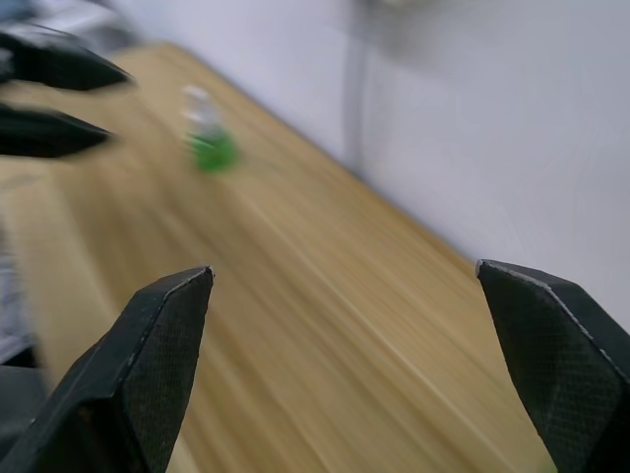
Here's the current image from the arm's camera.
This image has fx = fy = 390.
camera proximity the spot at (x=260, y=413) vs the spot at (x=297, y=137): the spot at (x=260, y=413)
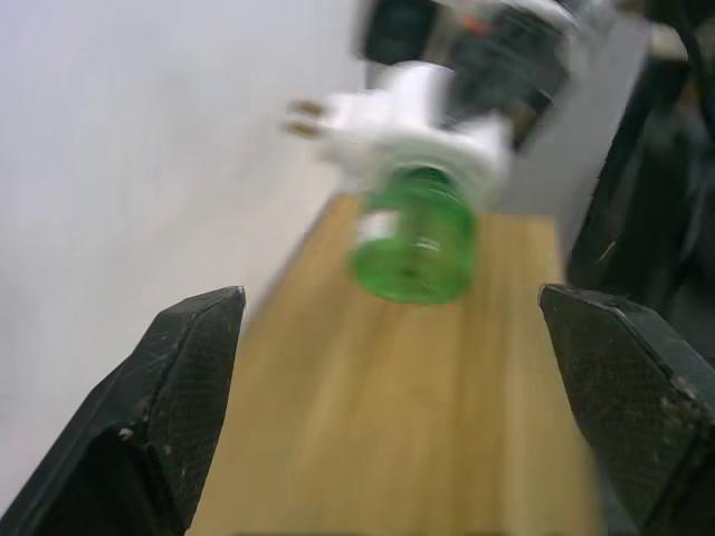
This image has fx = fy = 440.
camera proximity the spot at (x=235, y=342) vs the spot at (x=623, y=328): the spot at (x=623, y=328)
